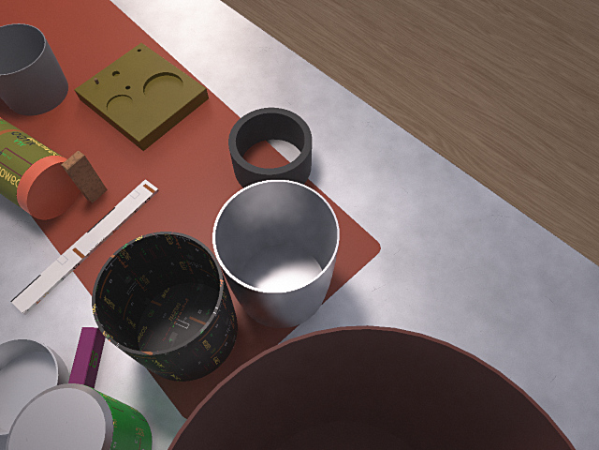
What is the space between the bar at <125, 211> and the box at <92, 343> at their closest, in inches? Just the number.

2.7

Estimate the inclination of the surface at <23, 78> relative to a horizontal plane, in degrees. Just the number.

89

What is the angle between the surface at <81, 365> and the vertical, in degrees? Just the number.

89

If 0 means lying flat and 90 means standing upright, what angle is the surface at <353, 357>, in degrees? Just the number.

85

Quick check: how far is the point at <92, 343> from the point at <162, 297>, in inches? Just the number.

3.0

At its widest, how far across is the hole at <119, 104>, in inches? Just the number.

1.3

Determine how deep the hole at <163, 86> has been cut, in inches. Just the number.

0.2

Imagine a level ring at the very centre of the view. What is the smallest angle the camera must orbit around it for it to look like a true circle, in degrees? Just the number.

28

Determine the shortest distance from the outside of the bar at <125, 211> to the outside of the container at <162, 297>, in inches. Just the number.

3.5

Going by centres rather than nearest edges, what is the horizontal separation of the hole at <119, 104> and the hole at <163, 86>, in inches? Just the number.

2.2

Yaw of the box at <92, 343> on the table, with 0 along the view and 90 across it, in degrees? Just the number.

3

